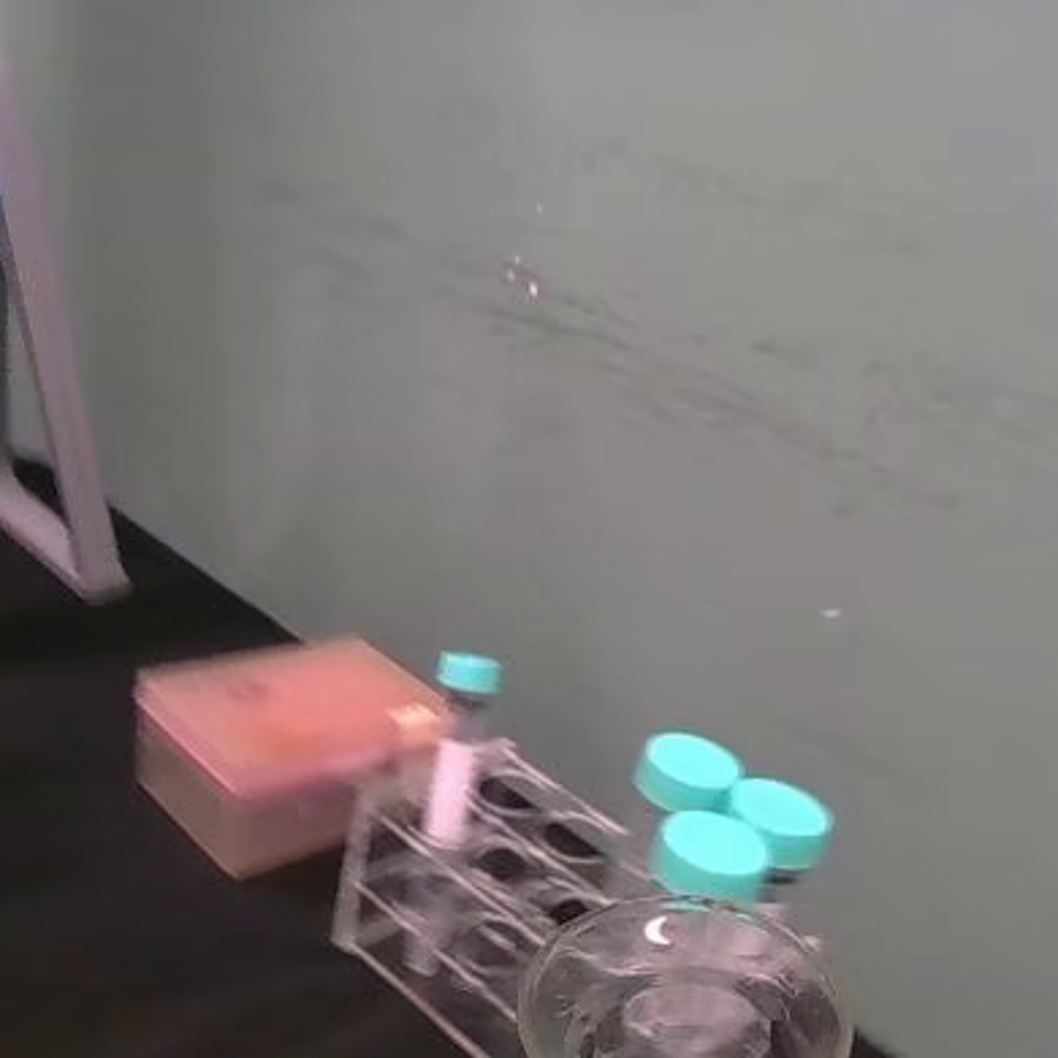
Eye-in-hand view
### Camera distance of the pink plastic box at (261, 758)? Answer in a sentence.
In camera coordinates, the pink plastic box at (261, 758) has a depth of 43.2 centimeters.

